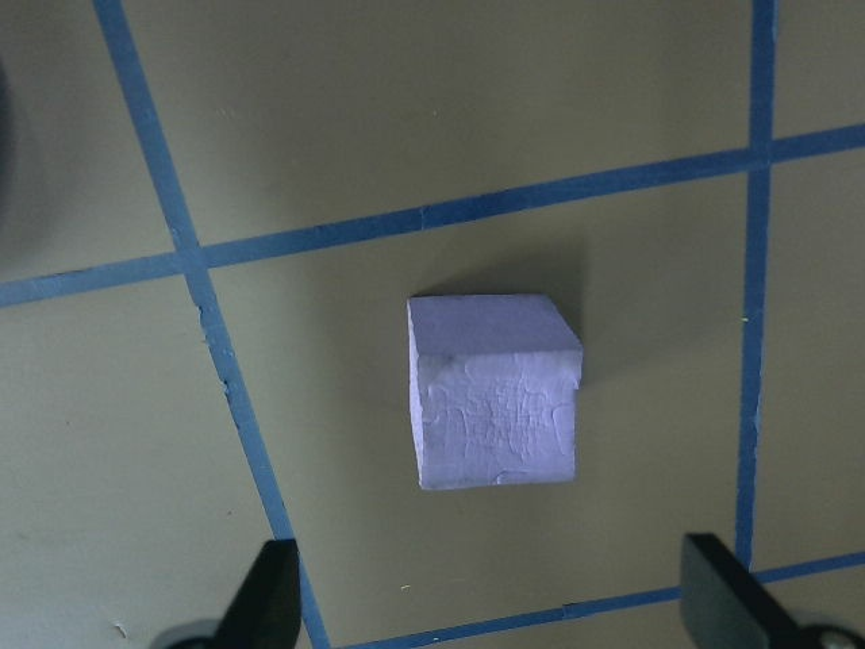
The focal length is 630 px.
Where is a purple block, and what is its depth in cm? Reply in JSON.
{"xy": [495, 404], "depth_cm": 22.6}
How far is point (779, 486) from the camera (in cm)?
32.8
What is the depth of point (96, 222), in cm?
25.2
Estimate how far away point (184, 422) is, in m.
0.290
